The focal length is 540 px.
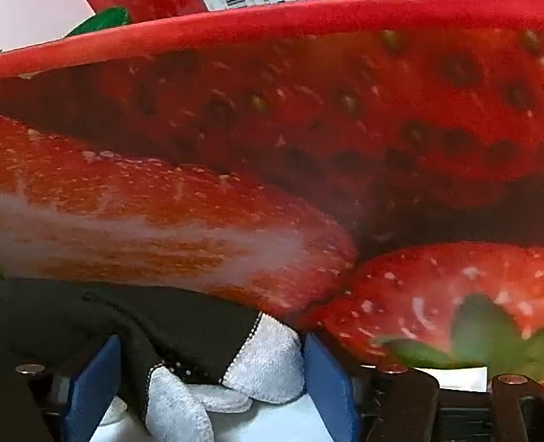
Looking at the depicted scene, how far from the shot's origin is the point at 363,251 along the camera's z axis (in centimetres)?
13.2

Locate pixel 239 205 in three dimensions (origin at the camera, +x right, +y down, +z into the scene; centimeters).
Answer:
(-0.8, -0.4, 13.2)

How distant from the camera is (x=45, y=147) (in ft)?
0.45

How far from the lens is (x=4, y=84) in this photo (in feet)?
0.40

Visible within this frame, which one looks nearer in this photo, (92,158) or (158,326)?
(92,158)

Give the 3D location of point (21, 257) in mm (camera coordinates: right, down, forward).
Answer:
(-95, 14, 193)

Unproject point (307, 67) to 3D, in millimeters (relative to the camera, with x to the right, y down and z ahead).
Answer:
(7, -27, 97)

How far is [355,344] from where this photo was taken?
0.550 feet

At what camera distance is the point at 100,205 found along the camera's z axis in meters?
0.15

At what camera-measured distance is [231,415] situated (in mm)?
173

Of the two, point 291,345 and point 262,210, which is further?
point 291,345

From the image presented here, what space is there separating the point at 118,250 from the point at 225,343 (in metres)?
0.04

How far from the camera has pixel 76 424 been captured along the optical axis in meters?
0.09

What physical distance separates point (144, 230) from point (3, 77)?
0.191 feet

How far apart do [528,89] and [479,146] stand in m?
0.02

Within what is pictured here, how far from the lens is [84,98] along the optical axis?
11.9 centimetres

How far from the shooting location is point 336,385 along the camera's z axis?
0.356 feet

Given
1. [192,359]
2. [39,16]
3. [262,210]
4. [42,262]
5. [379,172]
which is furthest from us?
[39,16]

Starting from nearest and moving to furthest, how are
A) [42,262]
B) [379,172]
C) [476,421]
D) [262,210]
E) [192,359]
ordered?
[476,421] → [379,172] → [262,210] → [192,359] → [42,262]

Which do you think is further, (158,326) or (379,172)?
(158,326)

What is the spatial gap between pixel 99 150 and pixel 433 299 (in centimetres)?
9.3

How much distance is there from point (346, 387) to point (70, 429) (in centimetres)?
5.2

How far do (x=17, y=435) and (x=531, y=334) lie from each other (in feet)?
0.42
